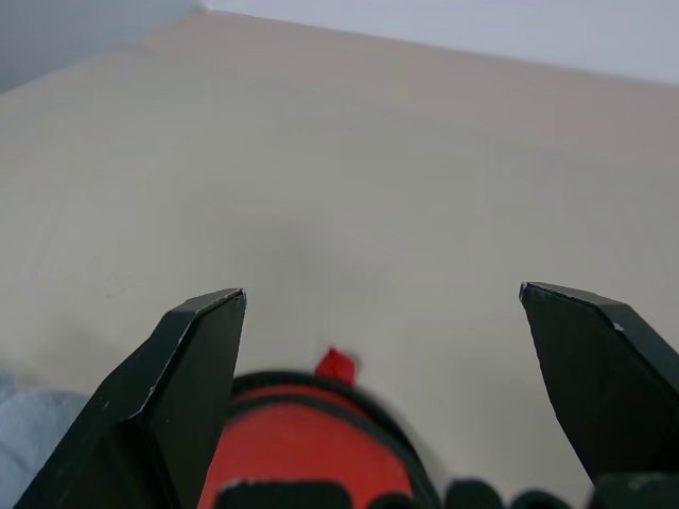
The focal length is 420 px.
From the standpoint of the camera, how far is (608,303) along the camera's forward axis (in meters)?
0.08

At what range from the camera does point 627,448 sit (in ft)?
0.22

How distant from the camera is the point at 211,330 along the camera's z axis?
0.266ft

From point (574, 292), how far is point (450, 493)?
0.06 metres

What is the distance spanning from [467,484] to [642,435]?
0.110 ft

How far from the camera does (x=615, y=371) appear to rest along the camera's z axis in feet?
0.23

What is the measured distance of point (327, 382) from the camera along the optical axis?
0.24 meters

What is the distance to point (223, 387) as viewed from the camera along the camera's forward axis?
0.286ft

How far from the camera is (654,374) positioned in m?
0.06

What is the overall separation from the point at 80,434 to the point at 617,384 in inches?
3.24

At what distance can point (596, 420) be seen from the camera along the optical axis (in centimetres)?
7.4

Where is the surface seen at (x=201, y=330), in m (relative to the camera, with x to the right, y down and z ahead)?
(-0.024, 0.014, 0.075)

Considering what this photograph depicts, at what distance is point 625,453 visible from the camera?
67 mm

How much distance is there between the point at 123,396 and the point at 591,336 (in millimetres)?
79

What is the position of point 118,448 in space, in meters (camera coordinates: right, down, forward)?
(-0.030, 0.027, 0.057)

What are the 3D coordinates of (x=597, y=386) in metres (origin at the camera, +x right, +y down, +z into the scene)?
(0.047, 0.023, 0.073)
